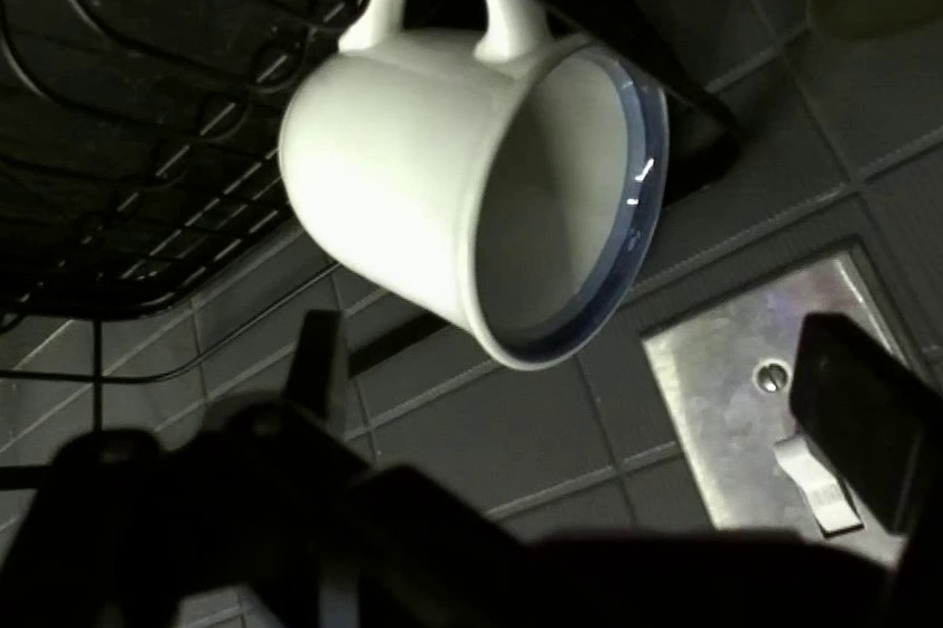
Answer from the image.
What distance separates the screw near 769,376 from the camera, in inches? 9 in
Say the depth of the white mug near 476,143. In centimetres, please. 19 cm
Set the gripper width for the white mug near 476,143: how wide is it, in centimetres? 8 cm
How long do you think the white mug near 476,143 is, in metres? 0.11 m
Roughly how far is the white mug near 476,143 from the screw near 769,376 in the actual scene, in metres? 0.11 m
